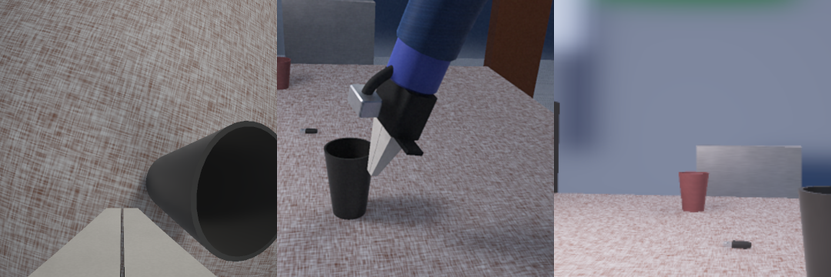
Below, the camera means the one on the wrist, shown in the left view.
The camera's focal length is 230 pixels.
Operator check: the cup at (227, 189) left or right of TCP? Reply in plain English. Horizontally, the cup at (227, 189) is offset from the gripper to the right.
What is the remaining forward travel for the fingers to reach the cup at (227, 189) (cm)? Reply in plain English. Counting only the direction the gripper points, the cup at (227, 189) is ahead of the jaw tips by 6.7 cm.
